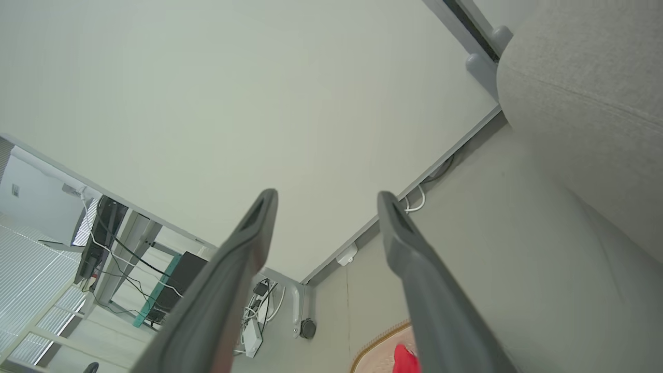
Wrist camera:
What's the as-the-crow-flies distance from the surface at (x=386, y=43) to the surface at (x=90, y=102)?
about 770 millimeters
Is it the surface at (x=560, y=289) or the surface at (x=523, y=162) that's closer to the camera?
the surface at (x=560, y=289)
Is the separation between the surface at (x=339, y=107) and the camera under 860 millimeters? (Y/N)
Y
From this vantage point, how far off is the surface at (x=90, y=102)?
about 638 millimeters
